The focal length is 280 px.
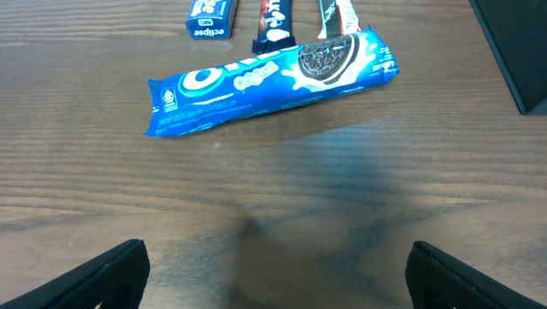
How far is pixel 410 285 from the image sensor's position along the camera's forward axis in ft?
0.304

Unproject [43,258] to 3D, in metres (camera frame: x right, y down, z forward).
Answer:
(-0.151, 0.068, 0.184)

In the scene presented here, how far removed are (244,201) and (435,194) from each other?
4.99 inches

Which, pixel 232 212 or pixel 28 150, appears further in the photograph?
pixel 28 150

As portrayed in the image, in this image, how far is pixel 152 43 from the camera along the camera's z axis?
27.5cm

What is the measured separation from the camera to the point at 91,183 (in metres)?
0.208

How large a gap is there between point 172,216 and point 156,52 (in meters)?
0.165

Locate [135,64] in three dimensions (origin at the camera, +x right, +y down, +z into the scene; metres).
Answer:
(-0.129, -0.084, 0.263)

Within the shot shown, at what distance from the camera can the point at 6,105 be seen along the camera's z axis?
25.1 cm

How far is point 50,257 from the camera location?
18.4cm

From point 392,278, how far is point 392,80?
0.500 feet

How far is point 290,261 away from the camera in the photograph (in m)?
0.172

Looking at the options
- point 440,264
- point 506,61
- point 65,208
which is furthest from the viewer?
point 506,61

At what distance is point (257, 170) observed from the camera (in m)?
0.202

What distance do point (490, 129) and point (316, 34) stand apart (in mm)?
163

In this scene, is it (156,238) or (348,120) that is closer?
(156,238)

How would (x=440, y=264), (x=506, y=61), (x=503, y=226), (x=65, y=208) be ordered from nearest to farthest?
(x=440, y=264)
(x=503, y=226)
(x=65, y=208)
(x=506, y=61)

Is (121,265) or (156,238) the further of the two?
(156,238)

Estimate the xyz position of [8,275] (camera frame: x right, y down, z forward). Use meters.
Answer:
(-0.171, 0.078, 0.180)

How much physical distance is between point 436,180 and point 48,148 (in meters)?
0.294

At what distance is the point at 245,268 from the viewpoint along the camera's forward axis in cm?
17.2

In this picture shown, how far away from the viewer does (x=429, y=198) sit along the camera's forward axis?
18.4cm

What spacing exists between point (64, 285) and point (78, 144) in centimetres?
20.0
